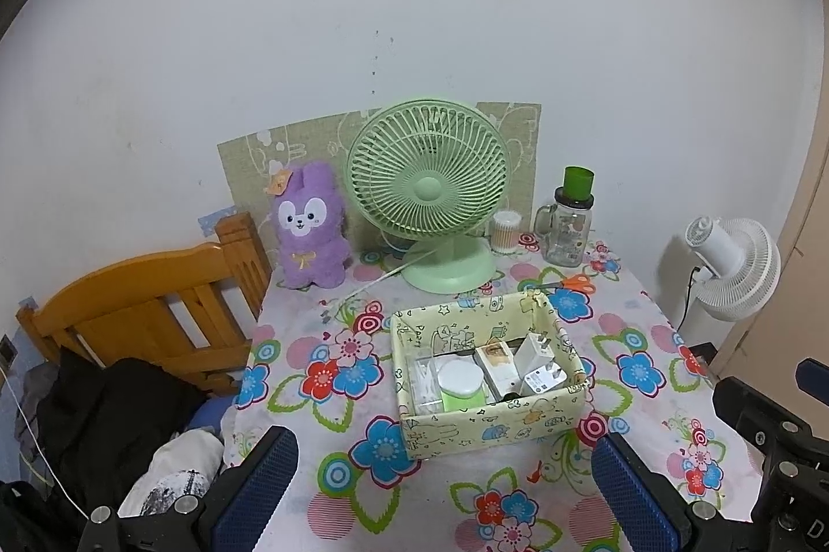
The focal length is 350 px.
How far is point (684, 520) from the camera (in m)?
0.061
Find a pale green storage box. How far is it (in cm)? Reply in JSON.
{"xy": [472, 322], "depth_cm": 44.6}
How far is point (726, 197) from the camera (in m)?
0.736
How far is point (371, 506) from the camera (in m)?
0.350
